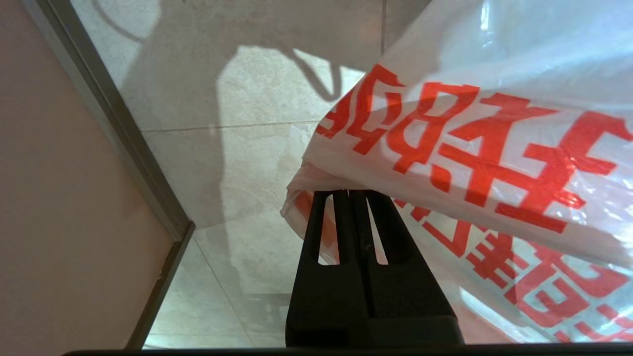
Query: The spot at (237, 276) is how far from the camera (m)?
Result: 0.628 m
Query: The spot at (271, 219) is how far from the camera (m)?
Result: 0.513 m
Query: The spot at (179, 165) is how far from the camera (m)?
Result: 0.451 m
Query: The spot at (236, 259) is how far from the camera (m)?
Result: 0.593 m
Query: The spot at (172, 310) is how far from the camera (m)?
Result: 0.741 m
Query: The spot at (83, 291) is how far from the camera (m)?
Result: 0.338 m
